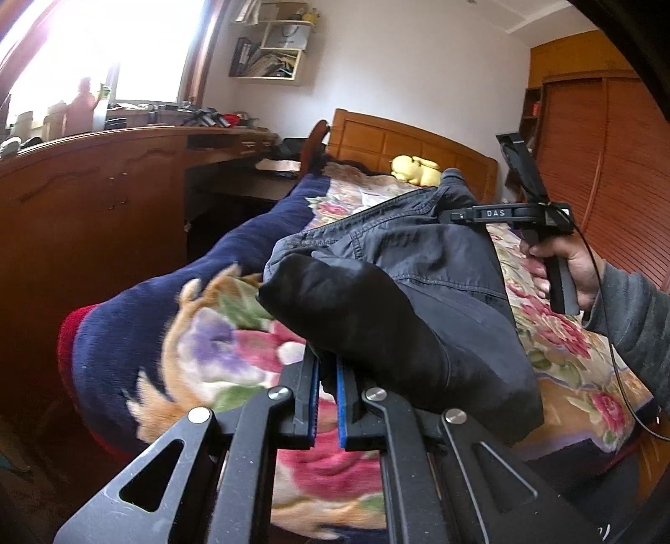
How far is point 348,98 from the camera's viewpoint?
5.458 ft

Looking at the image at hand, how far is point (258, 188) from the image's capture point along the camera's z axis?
125.3 centimetres

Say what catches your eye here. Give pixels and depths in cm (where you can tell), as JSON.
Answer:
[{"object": "wooden headboard", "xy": [401, 142], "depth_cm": 172.5}, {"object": "large dark grey garment", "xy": [418, 260]}, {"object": "wardrobe", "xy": [586, 138]}]

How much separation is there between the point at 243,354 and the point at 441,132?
220.5cm

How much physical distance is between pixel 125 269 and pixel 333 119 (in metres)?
1.745

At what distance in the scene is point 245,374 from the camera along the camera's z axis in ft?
0.680

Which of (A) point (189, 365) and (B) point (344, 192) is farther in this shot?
(B) point (344, 192)

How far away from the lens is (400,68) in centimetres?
148.2

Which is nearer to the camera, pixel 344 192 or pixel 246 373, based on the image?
pixel 246 373

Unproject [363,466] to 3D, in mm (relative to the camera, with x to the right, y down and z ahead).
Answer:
(26, 141, 159)

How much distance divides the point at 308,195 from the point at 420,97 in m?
1.556

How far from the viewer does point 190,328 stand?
0.221 metres

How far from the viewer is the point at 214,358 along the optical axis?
0.209 m

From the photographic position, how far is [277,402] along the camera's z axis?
0.236 feet

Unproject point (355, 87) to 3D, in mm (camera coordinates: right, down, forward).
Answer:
(210, -1535, 1611)

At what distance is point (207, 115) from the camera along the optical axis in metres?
1.109

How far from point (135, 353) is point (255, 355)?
11.7 centimetres
